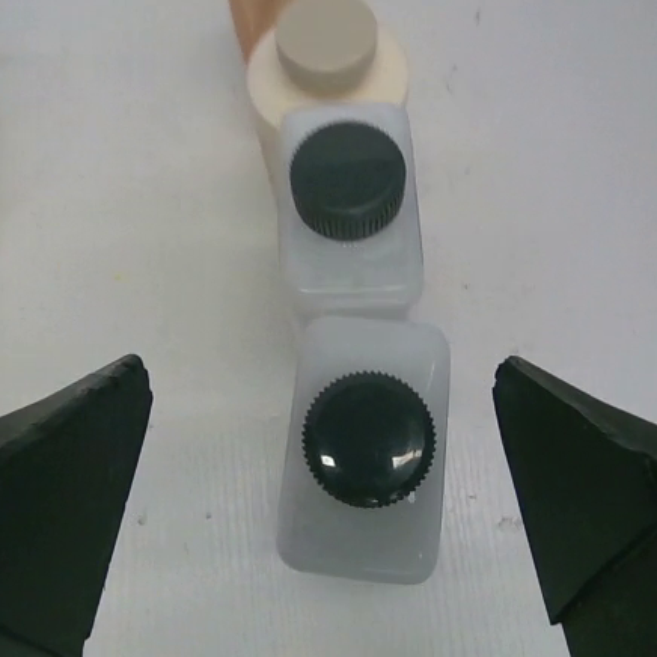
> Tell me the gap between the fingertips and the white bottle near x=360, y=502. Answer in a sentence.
The straight-line distance between the gripper tips and the white bottle near x=360, y=502 is 35 mm.
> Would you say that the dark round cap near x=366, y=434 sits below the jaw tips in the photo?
Yes.
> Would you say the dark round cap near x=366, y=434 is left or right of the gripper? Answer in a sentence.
To reach the dark round cap near x=366, y=434, the hand has to go right.
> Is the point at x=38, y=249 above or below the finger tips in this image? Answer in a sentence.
The point at x=38, y=249 appears above the finger tips in the image.
